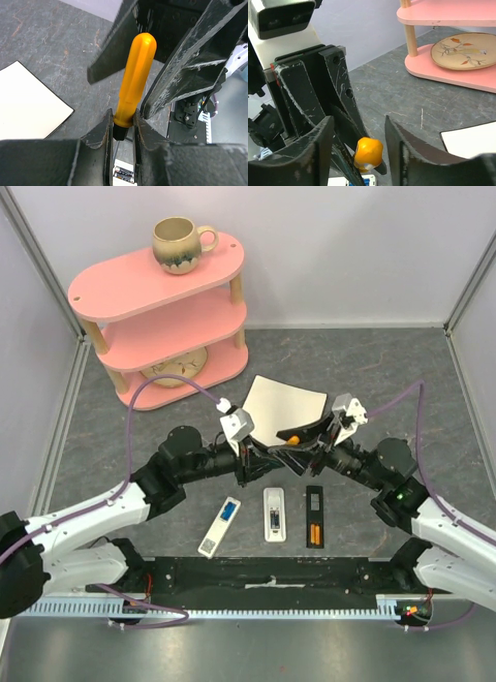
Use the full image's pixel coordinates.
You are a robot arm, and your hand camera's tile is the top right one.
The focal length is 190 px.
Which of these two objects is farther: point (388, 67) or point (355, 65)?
point (355, 65)

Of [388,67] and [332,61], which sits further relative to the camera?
[388,67]

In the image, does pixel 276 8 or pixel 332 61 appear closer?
pixel 276 8

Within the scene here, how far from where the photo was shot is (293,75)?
0.145m

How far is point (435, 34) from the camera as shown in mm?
793

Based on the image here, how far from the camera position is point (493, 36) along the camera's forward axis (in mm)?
572

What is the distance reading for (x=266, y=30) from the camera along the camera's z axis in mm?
139

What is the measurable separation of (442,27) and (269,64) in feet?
2.652

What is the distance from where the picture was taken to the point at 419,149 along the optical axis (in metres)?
0.090

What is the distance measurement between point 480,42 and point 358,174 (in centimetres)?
59.0

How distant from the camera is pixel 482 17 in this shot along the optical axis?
389 mm

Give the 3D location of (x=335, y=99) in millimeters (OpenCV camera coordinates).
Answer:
(-35, 6, 177)

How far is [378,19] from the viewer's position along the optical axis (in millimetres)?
779

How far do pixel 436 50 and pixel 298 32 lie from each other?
0.520 metres

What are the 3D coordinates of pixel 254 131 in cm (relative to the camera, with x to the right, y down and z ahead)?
(-26.2, 8.5, 40.3)

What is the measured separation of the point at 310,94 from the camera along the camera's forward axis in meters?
0.155

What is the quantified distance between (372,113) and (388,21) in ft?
1.471

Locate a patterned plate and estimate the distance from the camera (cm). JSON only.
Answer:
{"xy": [470, 50], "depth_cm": 57.9}
